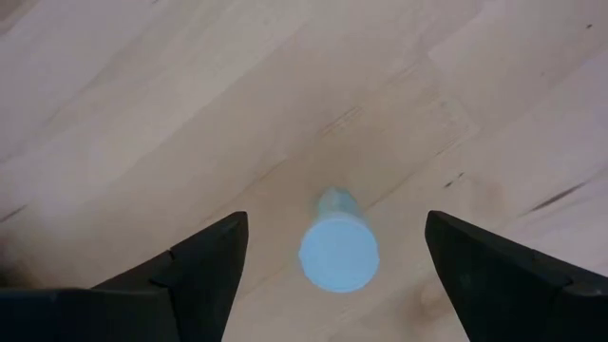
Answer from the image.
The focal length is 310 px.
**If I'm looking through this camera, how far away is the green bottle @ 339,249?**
It's 4.0 inches away.

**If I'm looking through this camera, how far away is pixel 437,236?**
It's 3.7 inches away.

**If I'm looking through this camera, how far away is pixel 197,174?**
It's 6.5 inches away.

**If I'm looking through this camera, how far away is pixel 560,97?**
It's 5.8 inches away.

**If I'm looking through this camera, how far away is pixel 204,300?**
It's 2.9 inches away.

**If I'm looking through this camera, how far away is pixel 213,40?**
It's 6.1 inches away.

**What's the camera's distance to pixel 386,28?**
I'd say 5.8 inches.

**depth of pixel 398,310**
Estimated at 6.6 inches.

